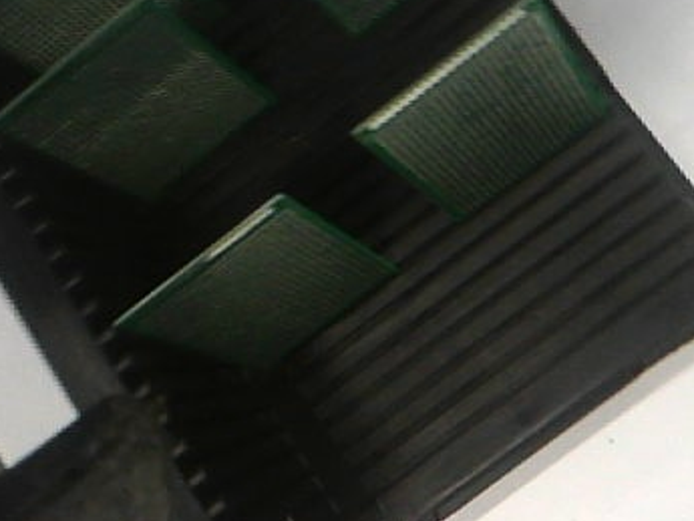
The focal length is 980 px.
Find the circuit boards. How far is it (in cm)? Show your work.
Pixel: (481, 103)
Opposite edges: (409, 178), (572, 53)
Apparent size = √((572 − 409)² + (178 − 53)²) = 205 px
Actual size ≈ 6.0 cm
Distance from the camera = focal length × actual size / apparent size = 980 × 6.0 / 205 = 28.7 cm
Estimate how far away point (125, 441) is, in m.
0.10
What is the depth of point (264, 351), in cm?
32.7
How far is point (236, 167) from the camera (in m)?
0.35
